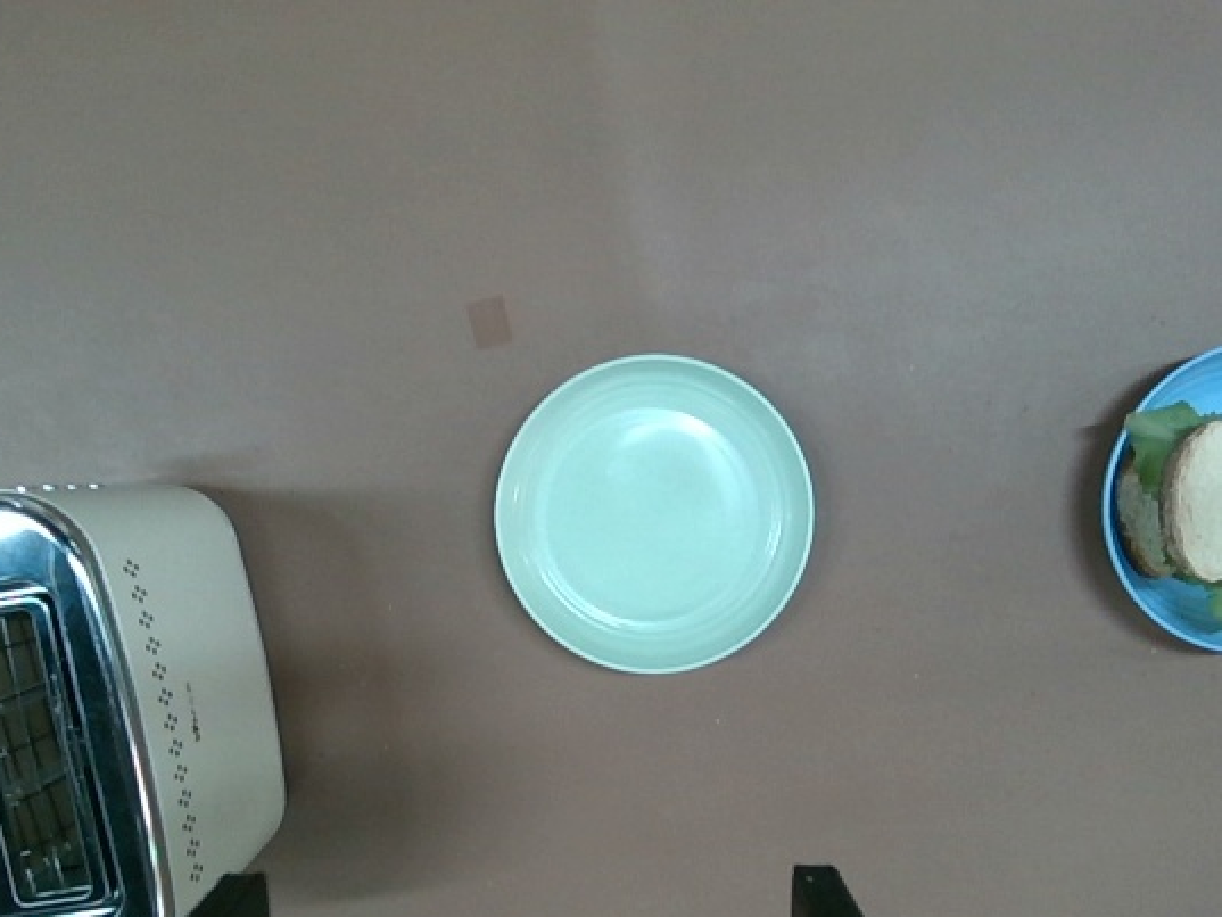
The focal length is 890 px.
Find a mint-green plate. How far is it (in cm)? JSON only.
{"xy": [654, 501], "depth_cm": 56.6}
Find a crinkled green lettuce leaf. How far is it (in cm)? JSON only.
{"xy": [1154, 431], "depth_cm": 53.2}
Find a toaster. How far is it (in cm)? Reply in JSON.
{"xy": [71, 749], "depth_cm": 40.7}
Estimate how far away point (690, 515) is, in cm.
56.7
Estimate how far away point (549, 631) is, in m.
0.559
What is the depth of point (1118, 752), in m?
0.591
